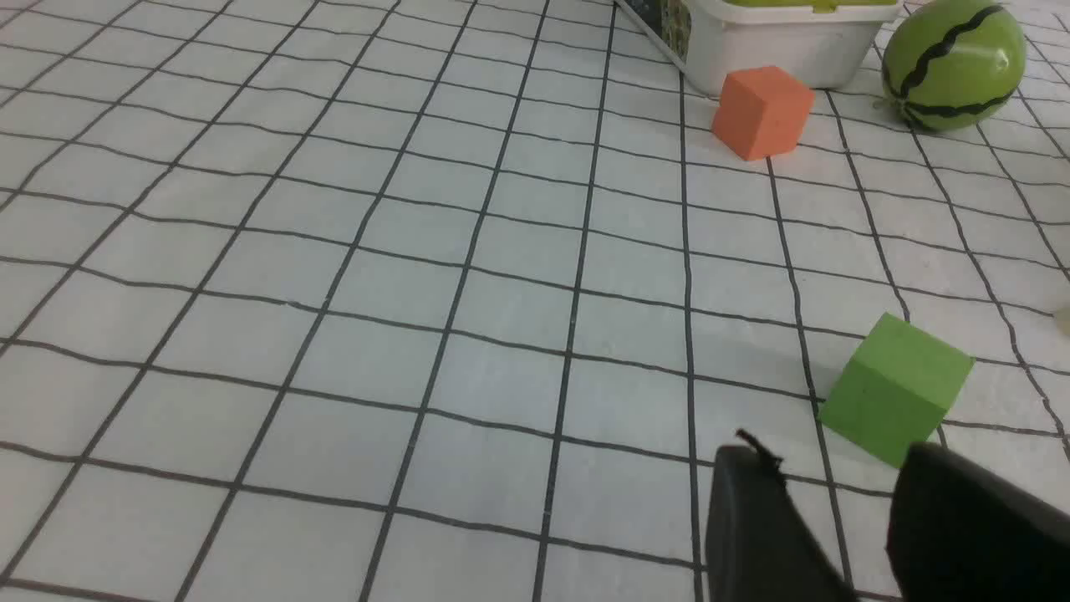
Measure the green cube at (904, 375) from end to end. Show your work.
Actual size ≈ 4.8 cm
Edge pixels: (860, 447), (929, 335)
Apparent size = √((929 − 860)² + (447 − 335)²) = 132 px
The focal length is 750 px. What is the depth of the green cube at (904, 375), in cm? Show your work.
Depth = focal length × actual size / apparent size = 750 × 4.8 / 132 = 27.3 cm
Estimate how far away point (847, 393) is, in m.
0.273
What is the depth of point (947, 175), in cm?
43.4
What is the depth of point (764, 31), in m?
0.433
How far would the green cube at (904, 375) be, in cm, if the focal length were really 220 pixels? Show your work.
Depth = focal length × actual size / apparent size = 220 × 4.8 / 132 = 8.0 cm
